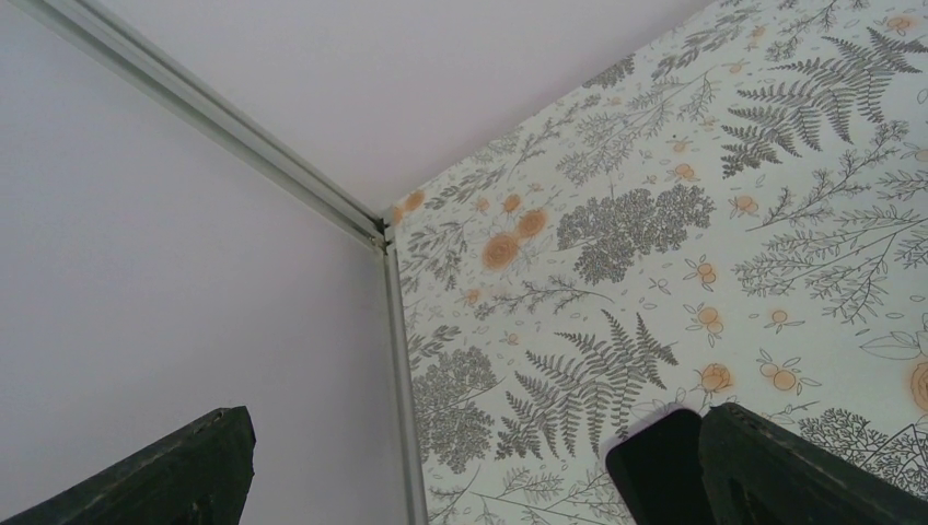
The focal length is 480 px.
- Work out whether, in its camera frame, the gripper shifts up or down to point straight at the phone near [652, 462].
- Down.
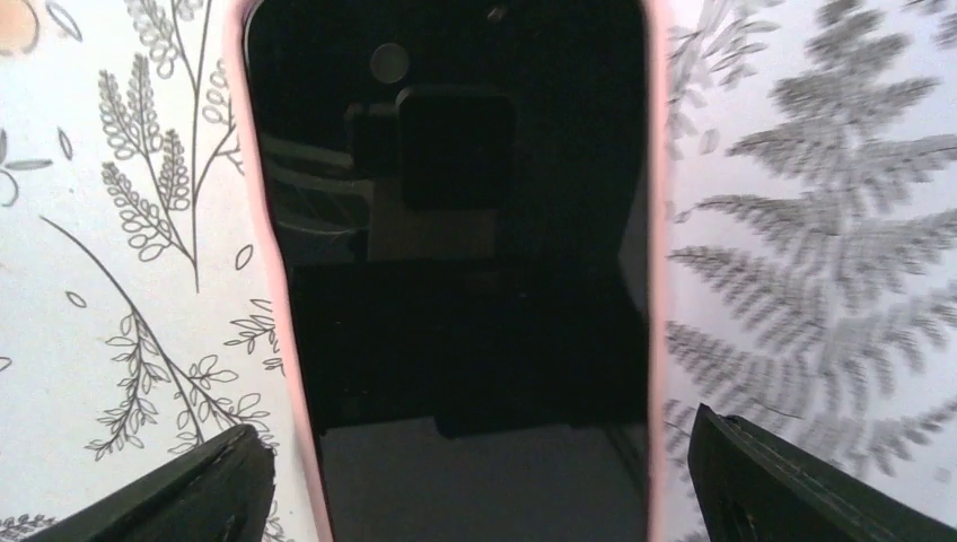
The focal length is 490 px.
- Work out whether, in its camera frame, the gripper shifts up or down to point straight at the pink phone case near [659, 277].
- Up.
